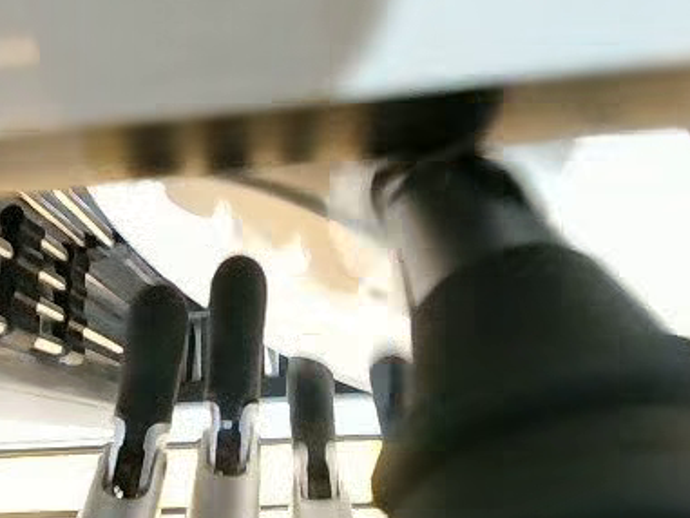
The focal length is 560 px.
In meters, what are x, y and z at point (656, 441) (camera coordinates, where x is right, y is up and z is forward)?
(0.026, -0.015, 0.049)

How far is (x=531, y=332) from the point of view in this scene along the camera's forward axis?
59 millimetres

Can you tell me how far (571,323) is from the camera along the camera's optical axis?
0.058m

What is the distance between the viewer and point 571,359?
0.054 metres

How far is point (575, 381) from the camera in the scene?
0.052m

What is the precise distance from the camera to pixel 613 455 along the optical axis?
0.048m

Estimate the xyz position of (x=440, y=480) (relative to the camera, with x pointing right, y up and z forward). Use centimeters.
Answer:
(0.9, -2.1, 5.3)

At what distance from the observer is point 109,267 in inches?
12.13

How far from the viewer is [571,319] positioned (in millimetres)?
58

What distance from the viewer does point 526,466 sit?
1.97 inches

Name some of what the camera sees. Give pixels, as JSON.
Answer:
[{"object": "plate", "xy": [598, 216]}]
